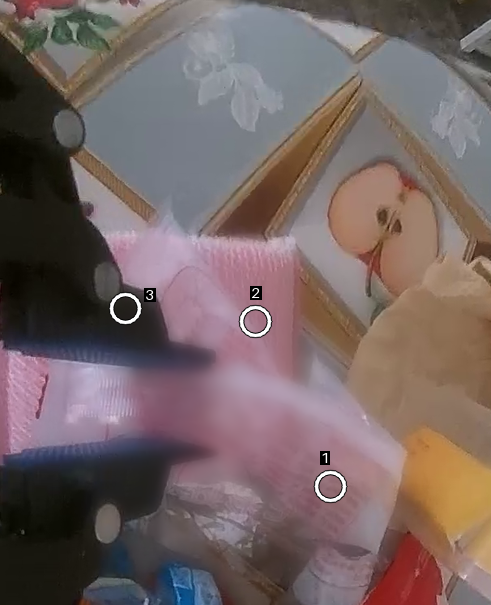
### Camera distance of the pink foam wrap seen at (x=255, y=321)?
169 millimetres

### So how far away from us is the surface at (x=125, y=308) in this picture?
94 millimetres

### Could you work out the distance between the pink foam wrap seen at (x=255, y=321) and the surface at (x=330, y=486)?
61 millimetres

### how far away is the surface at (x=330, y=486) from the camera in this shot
134 millimetres

